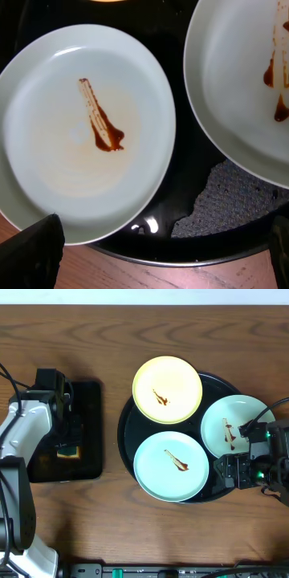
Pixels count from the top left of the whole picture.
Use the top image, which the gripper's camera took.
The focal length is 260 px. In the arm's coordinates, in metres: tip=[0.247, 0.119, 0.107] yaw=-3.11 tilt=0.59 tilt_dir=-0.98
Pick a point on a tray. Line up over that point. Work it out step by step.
Tray: at (229, 234)
Spot straight below the gripper: (213, 196)
Gap right in the image ≈ 0.012 m
Gap up in the image ≈ -0.027 m
Image right, in the arm's axes = (cos(yaw), sin(yaw)) = (cos(-3.11), sin(-3.11)) = (-1.000, -0.032)
Image up, in the arm's axes = (-sin(yaw), cos(yaw)) = (0.032, -1.000)
Move = gap right · image right + gap up · image up = 0.012 · (-1.000, -0.032) + (-0.027) · (0.032, -1.000) = (-0.013, 0.027) m
Target = tip + move = (0.247, 0.119) + (-0.013, 0.027) = (0.234, 0.146) m
Distance to move = √((-0.013)² + 0.027²) = 0.030 m
Lined up to begin with (within 0.02 m)? 0.030 ≥ 0.02, so no
